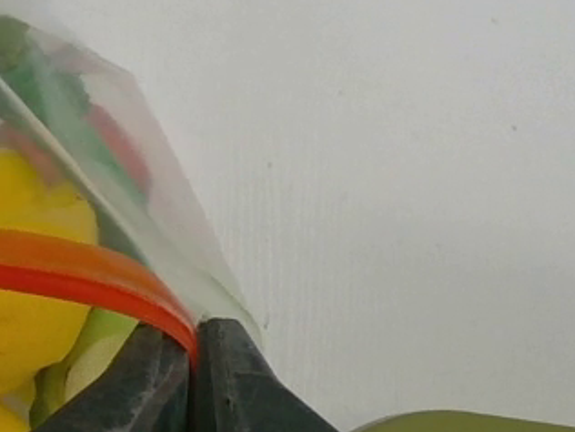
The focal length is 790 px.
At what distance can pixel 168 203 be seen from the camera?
41.9 cm

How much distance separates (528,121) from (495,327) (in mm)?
143

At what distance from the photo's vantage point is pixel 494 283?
0.50 metres

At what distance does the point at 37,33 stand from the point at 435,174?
9.99 inches

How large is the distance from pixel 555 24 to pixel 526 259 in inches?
6.88

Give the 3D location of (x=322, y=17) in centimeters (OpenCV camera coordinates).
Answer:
(2.1, -12.4, 49.8)

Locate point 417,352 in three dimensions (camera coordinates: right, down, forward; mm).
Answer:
(75, 80, 468)

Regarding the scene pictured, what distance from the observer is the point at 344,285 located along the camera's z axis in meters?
0.46

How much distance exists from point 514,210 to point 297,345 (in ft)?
0.58

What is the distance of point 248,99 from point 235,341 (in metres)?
0.35

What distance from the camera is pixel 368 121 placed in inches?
19.41

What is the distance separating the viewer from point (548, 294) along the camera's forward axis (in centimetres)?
51.5

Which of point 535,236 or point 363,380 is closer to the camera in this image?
point 363,380

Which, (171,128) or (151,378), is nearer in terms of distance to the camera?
(151,378)

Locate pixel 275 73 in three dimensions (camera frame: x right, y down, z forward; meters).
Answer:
(-0.008, -0.085, 0.476)

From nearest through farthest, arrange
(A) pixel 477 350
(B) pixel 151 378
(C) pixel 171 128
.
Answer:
(B) pixel 151 378 < (C) pixel 171 128 < (A) pixel 477 350

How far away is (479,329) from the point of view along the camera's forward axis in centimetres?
48.8

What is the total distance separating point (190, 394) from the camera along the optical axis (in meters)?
0.12

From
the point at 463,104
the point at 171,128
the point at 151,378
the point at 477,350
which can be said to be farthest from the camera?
the point at 463,104

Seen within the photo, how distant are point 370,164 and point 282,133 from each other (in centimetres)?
5.8

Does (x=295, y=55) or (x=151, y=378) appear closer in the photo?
(x=151, y=378)

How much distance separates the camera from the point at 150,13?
1.487 feet

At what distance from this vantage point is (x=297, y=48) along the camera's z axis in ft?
1.59
